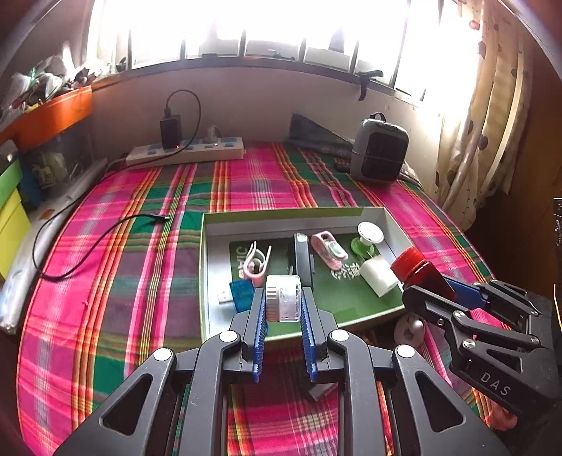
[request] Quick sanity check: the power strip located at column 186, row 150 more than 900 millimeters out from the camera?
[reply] Nope.
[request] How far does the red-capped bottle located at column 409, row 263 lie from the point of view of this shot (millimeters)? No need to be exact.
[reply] 139 millimeters.
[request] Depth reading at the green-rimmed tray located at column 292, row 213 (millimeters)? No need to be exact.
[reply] 255 millimeters.
